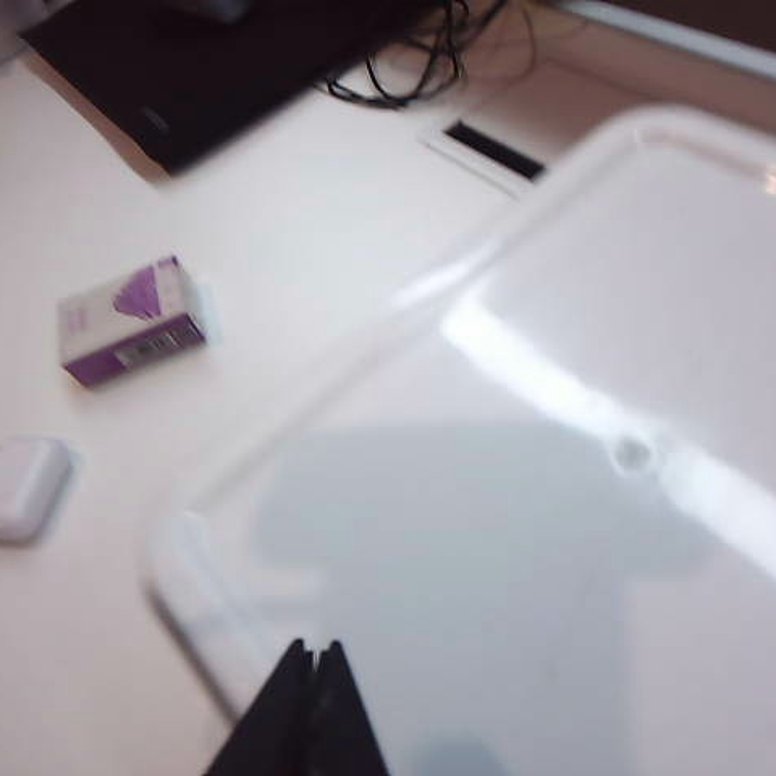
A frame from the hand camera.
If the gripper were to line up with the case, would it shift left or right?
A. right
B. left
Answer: B. left
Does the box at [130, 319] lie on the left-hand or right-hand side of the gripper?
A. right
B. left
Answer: B. left
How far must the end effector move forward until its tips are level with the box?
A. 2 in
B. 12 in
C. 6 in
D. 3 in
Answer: B. 12 in
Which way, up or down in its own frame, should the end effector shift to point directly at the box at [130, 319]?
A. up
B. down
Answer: B. down
